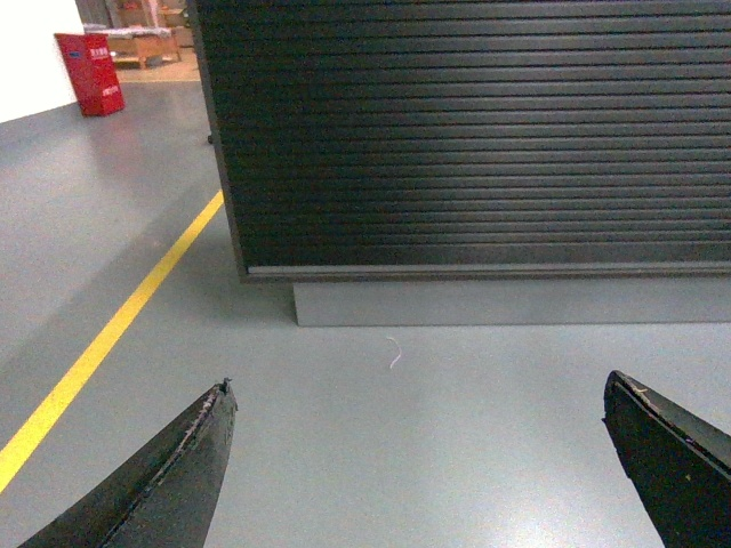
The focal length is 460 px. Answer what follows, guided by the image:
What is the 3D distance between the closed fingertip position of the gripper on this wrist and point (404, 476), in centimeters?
67.7

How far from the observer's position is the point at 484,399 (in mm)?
838

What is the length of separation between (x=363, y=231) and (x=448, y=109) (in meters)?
0.267

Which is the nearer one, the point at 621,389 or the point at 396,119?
the point at 621,389

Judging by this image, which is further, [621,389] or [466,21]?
[466,21]

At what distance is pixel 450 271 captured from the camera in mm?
922

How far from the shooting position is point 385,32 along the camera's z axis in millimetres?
734

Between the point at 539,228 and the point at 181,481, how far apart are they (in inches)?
35.34

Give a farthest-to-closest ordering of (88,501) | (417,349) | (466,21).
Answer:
(417,349), (466,21), (88,501)

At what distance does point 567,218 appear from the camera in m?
0.881

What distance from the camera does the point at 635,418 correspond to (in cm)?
8.8

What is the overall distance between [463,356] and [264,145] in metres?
0.557

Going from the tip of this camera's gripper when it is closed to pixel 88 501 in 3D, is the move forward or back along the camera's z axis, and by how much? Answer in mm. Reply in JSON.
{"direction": "back", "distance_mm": 31}

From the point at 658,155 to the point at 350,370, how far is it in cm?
69.7

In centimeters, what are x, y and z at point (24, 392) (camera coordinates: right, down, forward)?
(-69.3, 21.4, 91.1)

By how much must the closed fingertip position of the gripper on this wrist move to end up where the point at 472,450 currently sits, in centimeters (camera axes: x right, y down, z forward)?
(15.0, 24.8, 65.1)

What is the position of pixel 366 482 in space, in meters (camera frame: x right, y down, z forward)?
(-0.014, 0.306, 0.712)

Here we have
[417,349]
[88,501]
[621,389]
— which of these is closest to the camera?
[88,501]

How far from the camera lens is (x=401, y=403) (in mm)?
840

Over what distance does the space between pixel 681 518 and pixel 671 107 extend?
2.985ft

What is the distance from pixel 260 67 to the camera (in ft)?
2.449

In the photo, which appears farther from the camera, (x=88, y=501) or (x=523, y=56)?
(x=523, y=56)

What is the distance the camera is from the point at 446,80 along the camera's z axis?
2.476ft

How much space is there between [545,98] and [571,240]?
27.5cm

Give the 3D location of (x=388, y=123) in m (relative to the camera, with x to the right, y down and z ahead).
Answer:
(0.024, -0.281, 0.806)

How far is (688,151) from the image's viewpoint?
2.699 feet

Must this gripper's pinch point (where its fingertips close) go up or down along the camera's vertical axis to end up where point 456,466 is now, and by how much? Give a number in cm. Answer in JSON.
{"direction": "down", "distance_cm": 26.5}
